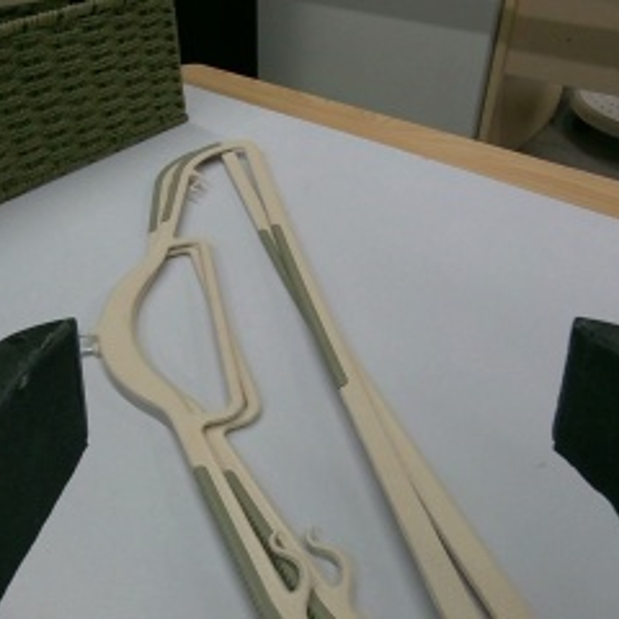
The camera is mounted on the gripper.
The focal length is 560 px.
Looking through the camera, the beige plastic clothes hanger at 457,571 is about 22 centimetres away.
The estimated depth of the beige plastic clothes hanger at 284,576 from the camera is 22 centimetres.
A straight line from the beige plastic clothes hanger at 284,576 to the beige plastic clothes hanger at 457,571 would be 7 centimetres long.
